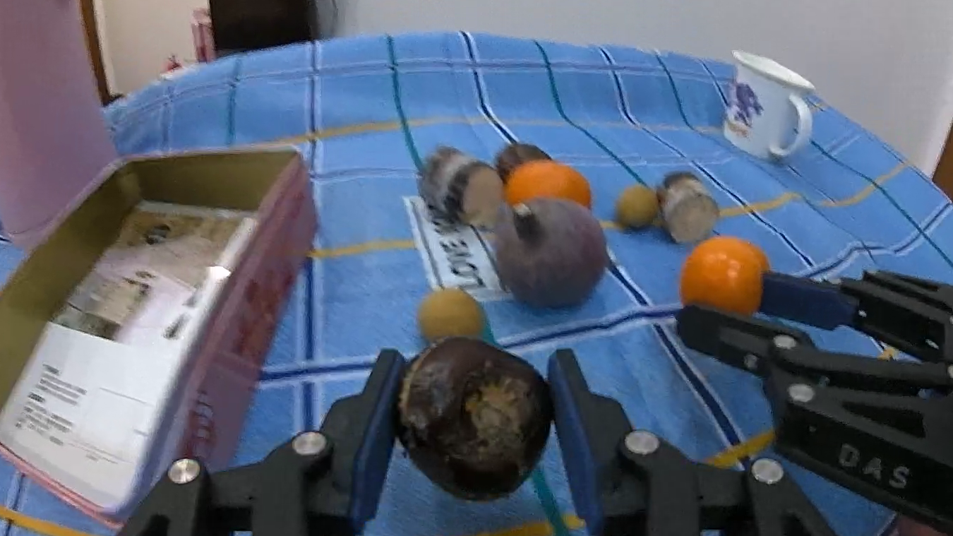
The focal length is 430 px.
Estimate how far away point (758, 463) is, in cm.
6.4
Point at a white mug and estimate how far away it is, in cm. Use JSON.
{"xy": [769, 109], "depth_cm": 34.5}
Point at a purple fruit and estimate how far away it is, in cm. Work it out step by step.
Position in the image: (553, 258)
Edge pixels: (495, 252), (607, 252)
Apparent size = 607 - 495 = 112 px
Real size ≈ 4.9 cm
Depth = focal length · real size / apparent size = 430 · 4.9 / 112 = 18.8 cm
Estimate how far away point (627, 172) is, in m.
0.312
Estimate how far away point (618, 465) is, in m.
0.073
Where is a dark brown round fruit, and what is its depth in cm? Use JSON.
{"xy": [474, 409], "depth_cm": 9.5}
